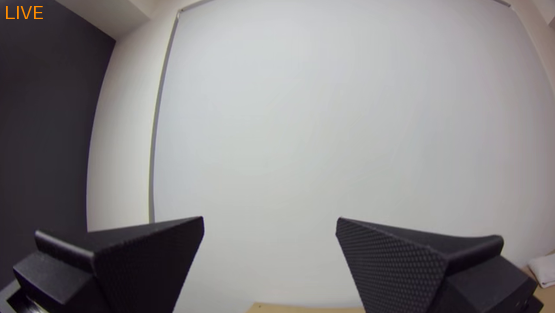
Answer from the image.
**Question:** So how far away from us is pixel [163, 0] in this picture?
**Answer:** 0.937 m

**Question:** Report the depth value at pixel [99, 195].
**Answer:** 0.813 m

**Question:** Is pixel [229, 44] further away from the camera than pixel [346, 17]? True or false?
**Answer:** true

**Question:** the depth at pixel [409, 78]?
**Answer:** 0.559 m

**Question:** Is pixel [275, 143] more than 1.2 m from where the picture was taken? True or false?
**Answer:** false

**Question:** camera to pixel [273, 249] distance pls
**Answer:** 0.577 m

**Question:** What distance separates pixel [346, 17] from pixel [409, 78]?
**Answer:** 0.301 m

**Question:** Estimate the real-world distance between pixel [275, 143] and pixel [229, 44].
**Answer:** 0.426 m

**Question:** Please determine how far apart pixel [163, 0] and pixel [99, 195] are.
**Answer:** 1.109 m

